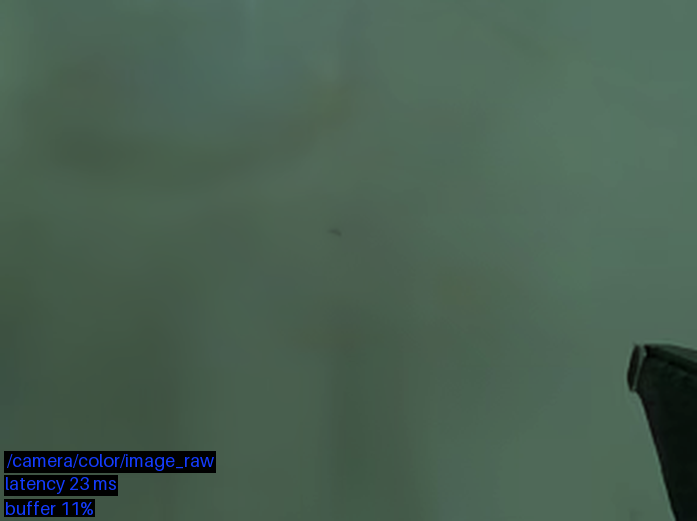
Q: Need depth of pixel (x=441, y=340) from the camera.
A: 23.1 cm
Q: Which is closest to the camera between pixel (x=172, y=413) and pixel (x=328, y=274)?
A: Pixel (x=172, y=413)
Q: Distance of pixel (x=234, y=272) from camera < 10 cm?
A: No
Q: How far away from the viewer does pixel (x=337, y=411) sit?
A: 20.6 cm
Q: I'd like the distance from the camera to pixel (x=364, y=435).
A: 20.1 cm
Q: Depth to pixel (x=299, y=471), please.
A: 19.1 cm
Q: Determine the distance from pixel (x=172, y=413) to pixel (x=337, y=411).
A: 3.6 cm
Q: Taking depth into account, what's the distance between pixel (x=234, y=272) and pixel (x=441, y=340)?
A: 5.5 cm
